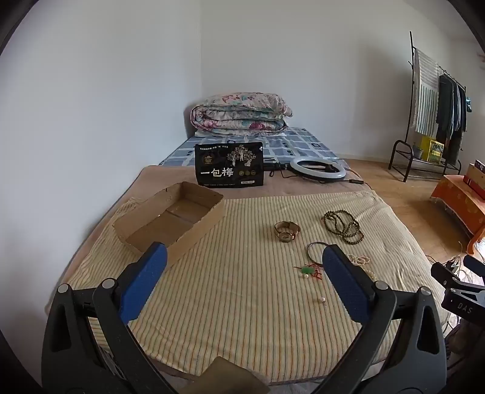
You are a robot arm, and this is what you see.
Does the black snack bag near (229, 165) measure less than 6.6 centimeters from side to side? no
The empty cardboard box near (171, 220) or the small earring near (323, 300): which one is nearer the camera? the small earring
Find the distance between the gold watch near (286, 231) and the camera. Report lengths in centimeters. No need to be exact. 45 centimeters
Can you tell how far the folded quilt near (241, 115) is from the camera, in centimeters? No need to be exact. 127 centimeters
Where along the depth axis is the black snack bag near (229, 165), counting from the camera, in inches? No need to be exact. 25 inches
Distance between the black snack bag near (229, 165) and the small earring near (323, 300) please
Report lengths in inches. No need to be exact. 19 inches
